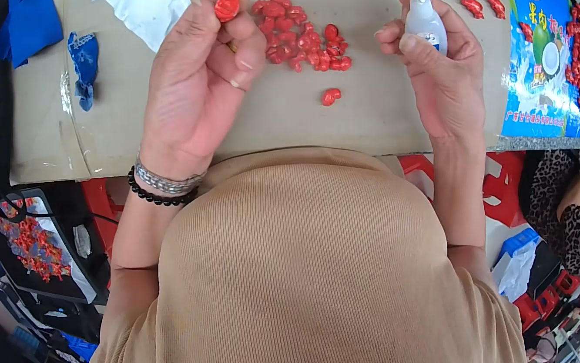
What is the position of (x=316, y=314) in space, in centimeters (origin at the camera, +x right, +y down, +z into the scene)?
(1.6, 8.3, 15.2)

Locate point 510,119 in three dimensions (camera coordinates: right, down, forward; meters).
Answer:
(0.328, -0.088, 0.288)

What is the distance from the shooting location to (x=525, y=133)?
0.305m

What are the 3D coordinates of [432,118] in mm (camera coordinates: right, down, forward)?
(128, -56, 210)

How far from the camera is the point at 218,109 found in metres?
0.185

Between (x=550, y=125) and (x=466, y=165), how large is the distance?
0.328 meters

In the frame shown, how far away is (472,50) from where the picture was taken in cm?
15.9

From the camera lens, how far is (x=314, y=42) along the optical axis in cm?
20.6

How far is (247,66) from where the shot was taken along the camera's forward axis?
6.13 inches

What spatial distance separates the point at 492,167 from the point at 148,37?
59.39 inches

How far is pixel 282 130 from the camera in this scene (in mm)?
262

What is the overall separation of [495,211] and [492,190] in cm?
29.9

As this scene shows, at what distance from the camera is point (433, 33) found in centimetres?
15.7

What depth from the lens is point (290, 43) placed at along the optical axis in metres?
0.215

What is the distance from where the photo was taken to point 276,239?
0.605 feet

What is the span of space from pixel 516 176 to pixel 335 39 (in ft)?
3.224
